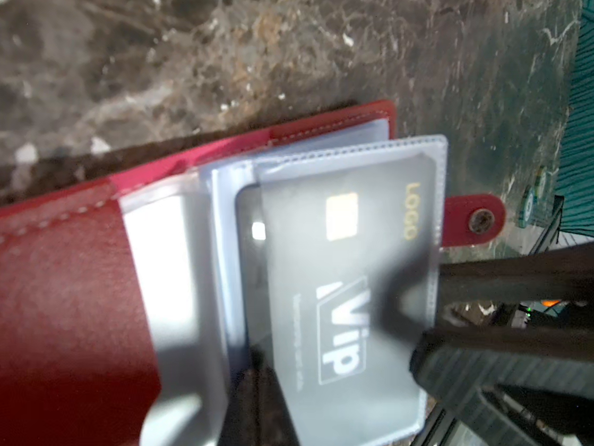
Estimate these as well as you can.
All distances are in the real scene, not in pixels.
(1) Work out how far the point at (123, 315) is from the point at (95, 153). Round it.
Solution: 3 cm
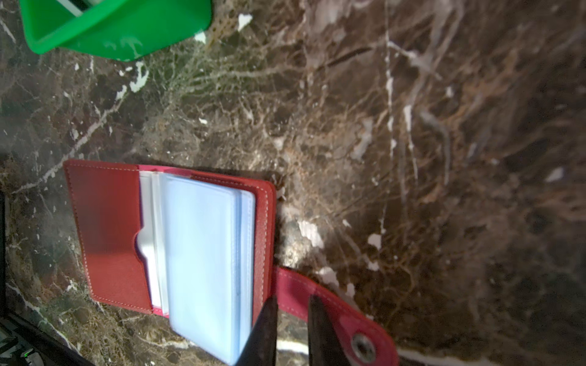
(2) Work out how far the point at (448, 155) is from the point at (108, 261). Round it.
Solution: 21 cm
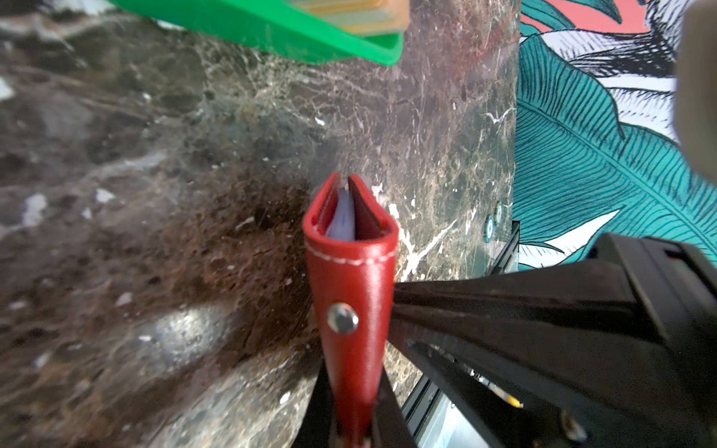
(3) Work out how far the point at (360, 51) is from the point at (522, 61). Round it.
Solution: 60 cm
